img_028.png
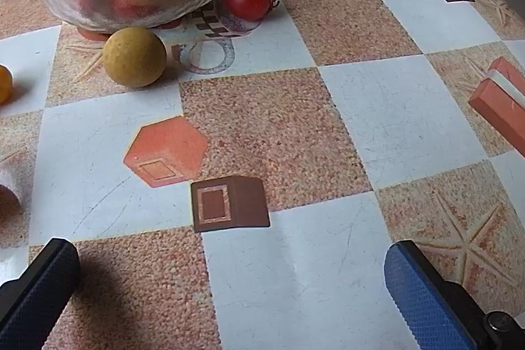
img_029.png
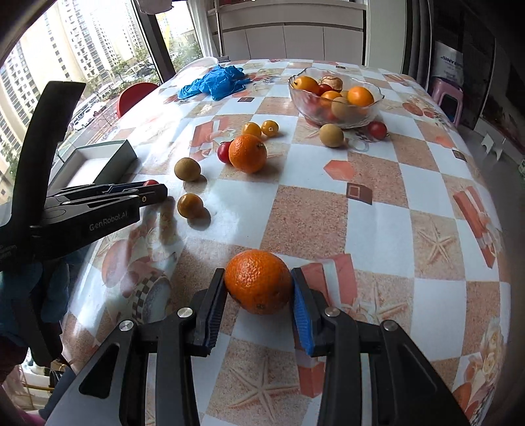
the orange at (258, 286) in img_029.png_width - 3.3 cm
